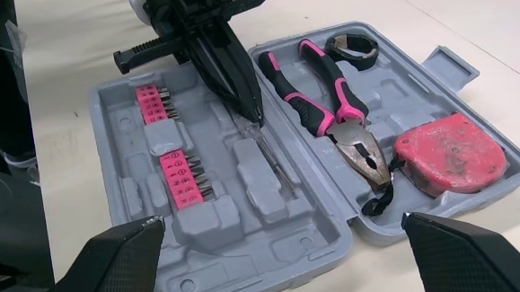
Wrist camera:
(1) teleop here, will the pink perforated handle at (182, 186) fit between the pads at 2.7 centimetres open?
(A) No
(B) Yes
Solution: (B)
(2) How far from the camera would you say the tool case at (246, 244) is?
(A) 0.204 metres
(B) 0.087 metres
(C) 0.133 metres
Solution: (A)
